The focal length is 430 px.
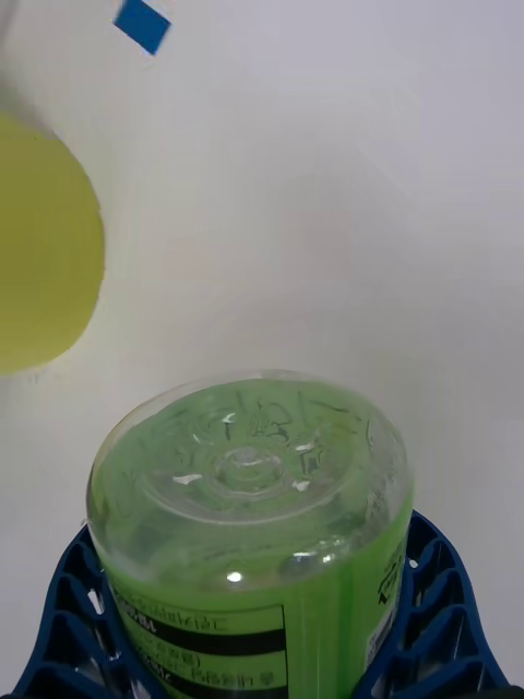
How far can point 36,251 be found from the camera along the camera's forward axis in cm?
21.8

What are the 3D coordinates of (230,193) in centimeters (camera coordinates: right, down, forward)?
(-1.4, -8.5, 22.9)

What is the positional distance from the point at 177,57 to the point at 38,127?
114mm

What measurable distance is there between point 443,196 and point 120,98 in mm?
198

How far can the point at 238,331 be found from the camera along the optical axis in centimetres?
23.2

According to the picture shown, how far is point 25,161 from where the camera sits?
22.0 centimetres

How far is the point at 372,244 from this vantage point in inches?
7.89

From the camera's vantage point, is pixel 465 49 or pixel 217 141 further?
pixel 217 141

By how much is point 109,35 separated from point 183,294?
6.58 inches

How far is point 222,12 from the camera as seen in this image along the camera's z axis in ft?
0.741

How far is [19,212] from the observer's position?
20.8 cm

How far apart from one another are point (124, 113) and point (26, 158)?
0.227 feet

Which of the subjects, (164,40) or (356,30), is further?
(164,40)

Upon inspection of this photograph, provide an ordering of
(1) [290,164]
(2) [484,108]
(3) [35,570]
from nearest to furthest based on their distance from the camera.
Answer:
1. (2) [484,108]
2. (1) [290,164]
3. (3) [35,570]

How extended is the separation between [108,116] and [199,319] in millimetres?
141

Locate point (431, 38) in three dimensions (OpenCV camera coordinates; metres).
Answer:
(0.076, -0.137, 0.185)

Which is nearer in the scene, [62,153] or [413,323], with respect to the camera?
[413,323]

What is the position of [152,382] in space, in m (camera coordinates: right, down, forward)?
(-0.063, 0.018, 0.258)

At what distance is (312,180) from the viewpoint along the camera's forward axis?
210mm

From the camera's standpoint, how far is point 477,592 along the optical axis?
0.190 m

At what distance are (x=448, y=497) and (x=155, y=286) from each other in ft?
0.621

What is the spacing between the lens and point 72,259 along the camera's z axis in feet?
0.792

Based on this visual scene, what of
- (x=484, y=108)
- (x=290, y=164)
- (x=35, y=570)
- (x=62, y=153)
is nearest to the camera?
(x=484, y=108)
